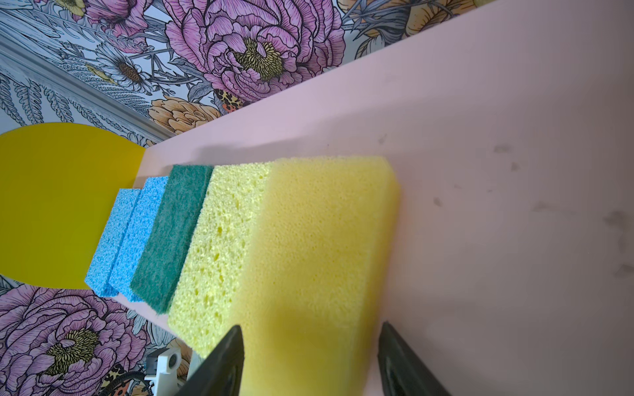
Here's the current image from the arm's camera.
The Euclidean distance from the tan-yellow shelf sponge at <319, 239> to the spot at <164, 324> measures seventeen centimetres.
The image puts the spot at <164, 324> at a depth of nineteen centimetres.
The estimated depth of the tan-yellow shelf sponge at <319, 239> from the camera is ten centimetres.
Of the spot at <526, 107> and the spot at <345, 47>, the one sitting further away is the spot at <345, 47>.
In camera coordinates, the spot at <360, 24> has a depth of thirty-six centimetres.
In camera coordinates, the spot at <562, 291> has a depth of seven centimetres.
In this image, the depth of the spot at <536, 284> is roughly eight centimetres.
